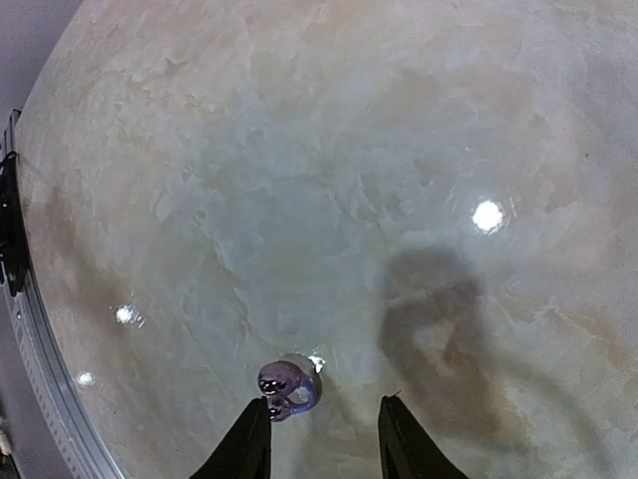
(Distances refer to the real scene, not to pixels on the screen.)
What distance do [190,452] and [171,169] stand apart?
17.4 centimetres

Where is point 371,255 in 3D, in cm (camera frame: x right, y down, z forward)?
(2.1, 0.7, 13.7)

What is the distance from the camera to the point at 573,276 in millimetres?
104

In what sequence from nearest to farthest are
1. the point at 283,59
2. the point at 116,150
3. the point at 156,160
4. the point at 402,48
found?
1. the point at 402,48
2. the point at 283,59
3. the point at 156,160
4. the point at 116,150

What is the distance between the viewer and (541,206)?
111mm

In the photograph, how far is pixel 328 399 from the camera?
0.459 feet

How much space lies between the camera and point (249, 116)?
0.166m

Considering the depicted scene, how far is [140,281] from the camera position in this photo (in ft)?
0.632

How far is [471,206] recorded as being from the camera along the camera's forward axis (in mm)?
122

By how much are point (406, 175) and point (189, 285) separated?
0.408 feet

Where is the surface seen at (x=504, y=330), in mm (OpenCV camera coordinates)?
(71, 35, 114)

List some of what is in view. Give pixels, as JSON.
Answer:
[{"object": "bud", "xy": [286, 384]}]

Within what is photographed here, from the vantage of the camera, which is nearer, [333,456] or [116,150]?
[333,456]

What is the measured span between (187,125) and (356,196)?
0.375 feet

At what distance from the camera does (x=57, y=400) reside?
248 mm

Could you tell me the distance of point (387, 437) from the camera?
8.2 centimetres

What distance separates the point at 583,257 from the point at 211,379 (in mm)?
184

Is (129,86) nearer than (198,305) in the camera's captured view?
No
